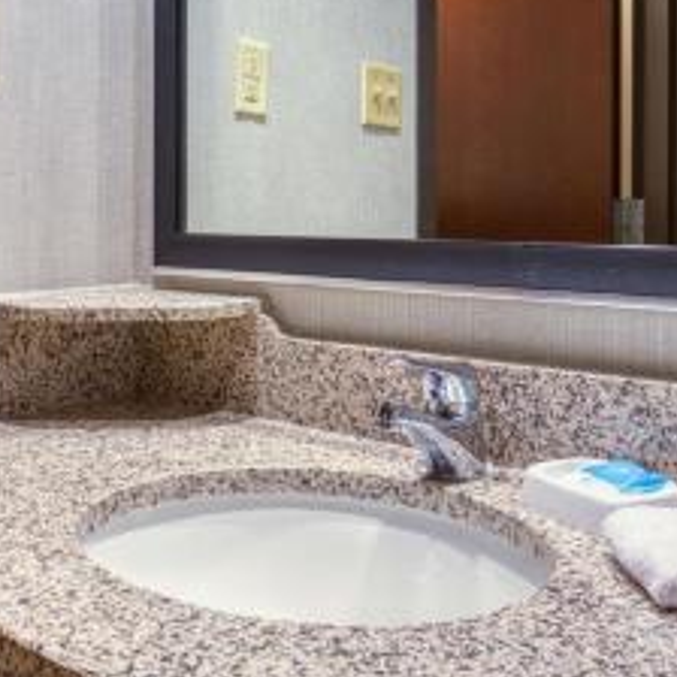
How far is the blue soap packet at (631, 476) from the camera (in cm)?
83.6
